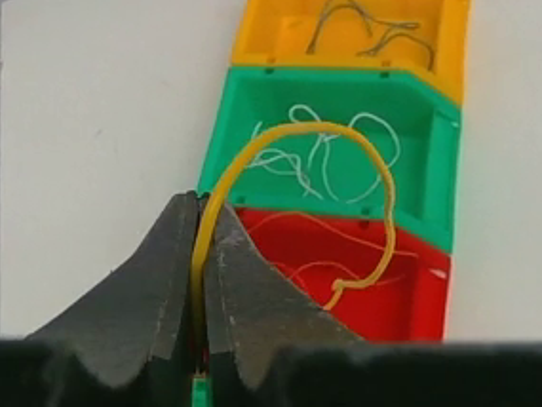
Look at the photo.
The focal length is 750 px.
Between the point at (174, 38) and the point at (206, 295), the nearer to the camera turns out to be the point at (206, 295).
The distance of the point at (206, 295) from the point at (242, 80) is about 514 millimetres.
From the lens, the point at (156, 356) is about 73 millimetres away.
